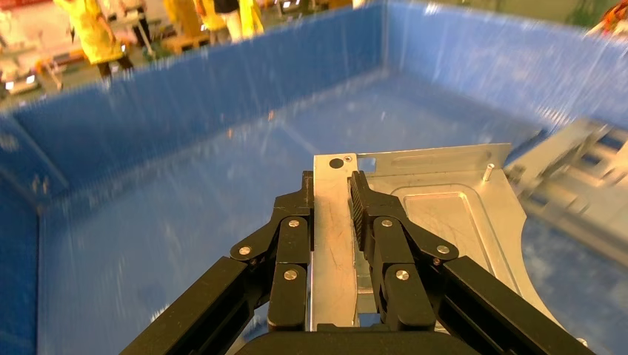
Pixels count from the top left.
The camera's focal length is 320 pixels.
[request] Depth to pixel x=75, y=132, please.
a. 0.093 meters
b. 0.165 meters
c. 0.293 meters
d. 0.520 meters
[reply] c
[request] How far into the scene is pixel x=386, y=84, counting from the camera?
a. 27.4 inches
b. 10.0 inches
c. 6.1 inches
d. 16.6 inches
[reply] d
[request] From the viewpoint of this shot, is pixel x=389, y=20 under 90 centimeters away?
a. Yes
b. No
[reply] a
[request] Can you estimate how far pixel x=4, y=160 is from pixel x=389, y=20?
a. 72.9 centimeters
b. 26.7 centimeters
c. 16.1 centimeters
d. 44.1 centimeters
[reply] d
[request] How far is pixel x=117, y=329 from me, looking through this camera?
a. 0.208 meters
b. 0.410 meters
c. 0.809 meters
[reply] a
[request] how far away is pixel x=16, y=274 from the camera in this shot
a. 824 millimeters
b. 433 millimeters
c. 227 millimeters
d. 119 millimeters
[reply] c
